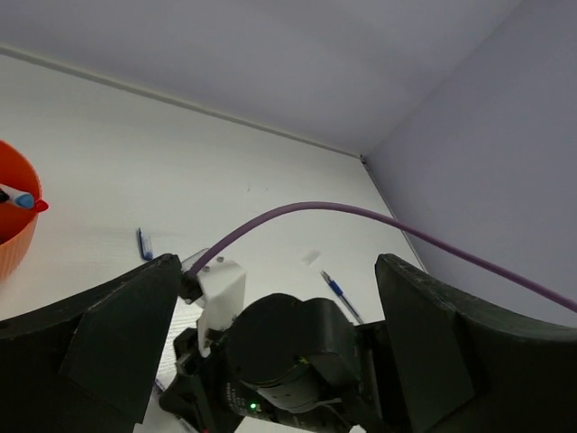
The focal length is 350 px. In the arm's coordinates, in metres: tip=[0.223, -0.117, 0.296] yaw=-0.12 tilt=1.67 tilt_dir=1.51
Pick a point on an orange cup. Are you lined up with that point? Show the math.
Orange cup: at (19, 175)
Going straight down, the gripper lands at: (109, 428)
Offset right in the picture ≈ -0.161 m
Offset up in the picture ≈ 0.169 m
Picture right, in the arm's axes = (cos(yaw), sin(yaw)) = (cos(-0.12), sin(-0.12)) = (0.993, -0.120)
Picture up, in the arm's axes = (-sin(yaw), cos(yaw)) = (0.120, 0.993)
Move = offset right * picture right + offset up * picture up = -0.161 * (0.993, -0.120) + 0.169 * (0.120, 0.993) = (-0.140, 0.187) m
Target = tip + move = (0.223, -0.117) + (-0.140, 0.187) = (0.083, 0.070) m
Length of the move = sqrt((-0.140)^2 + 0.187^2) = 0.234 m
Lined up (within 0.02 m)? 0.234 >= 0.02, so no
